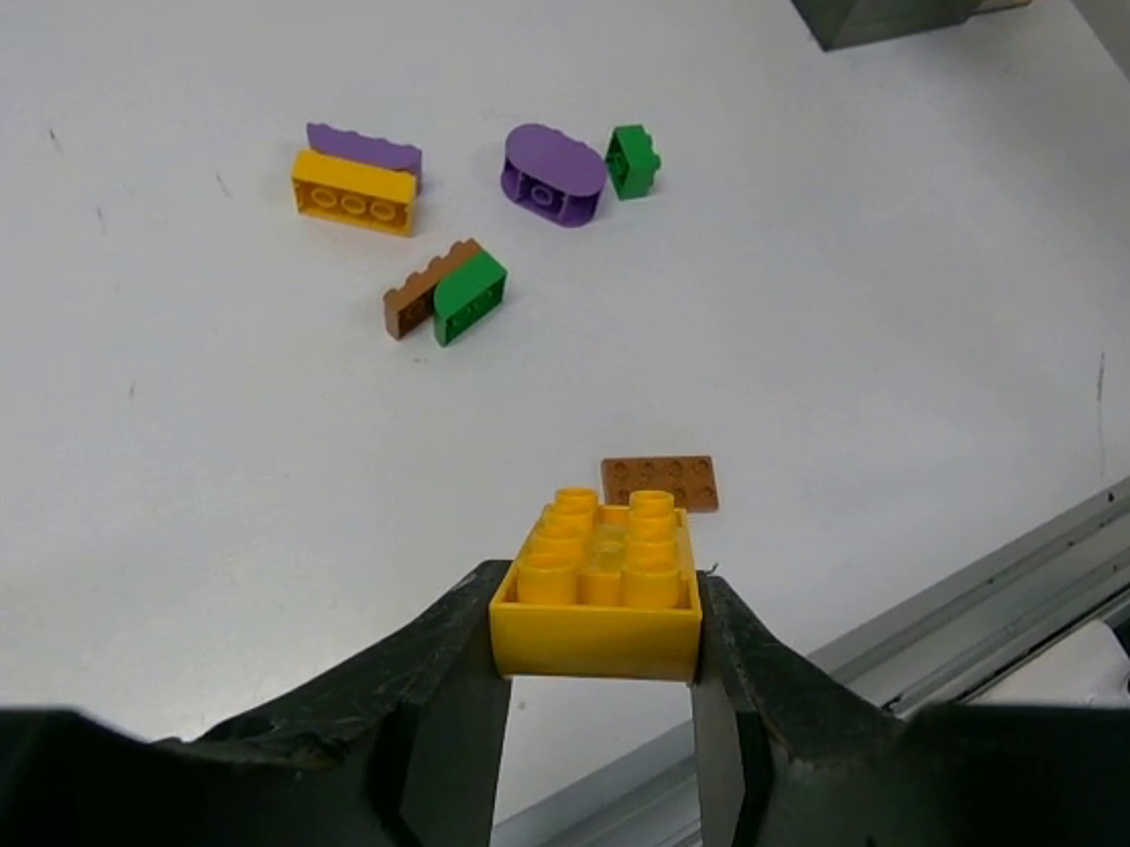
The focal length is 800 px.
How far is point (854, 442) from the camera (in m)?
0.497
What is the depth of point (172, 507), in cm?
38.5
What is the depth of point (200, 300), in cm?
42.1
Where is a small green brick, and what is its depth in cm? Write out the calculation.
Position in the image: (473, 290)
Opposite edges: (435, 320), (503, 267)
Span in pixels = sqrt((503 - 435)^2 + (320 - 267)^2) = 86 px
Real span ≈ 4.8 cm
Distance from the camera = focal length * real span / span in pixels = 800 * 4.8 / 86 = 44.7 cm
